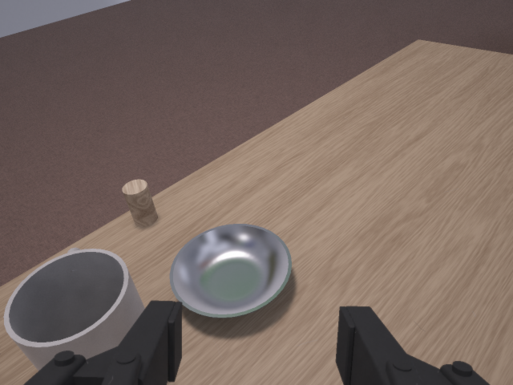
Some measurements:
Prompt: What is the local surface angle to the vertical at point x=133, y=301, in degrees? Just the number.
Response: 0

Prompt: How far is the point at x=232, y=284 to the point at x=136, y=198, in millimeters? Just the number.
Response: 144

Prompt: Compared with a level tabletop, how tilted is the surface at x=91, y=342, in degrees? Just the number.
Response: 90

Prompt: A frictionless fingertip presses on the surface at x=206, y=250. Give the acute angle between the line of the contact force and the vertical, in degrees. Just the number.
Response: 43

